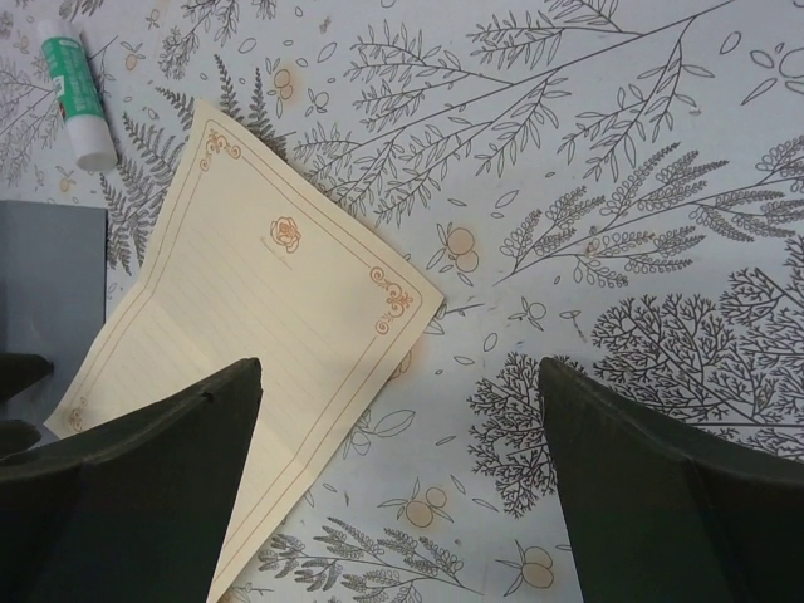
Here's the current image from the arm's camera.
**Question:** How far is the fingertip position from the glue stick near (x=63, y=49)? Measure in m. Just the number.
**Answer:** 0.260

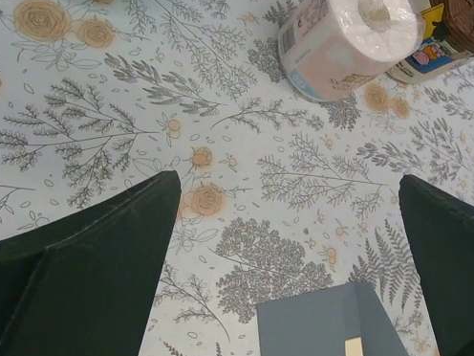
**Question:** How far is the fingertip position from the tissue roll near (x=357, y=25)? Measure in m. Just the number.
**Answer:** 0.224

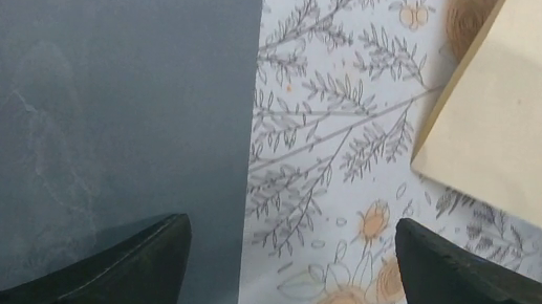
**Question:** How far is the fingertip position from the envelope near (x=526, y=131)? Measure in m. Just the number.
**Answer:** 0.133

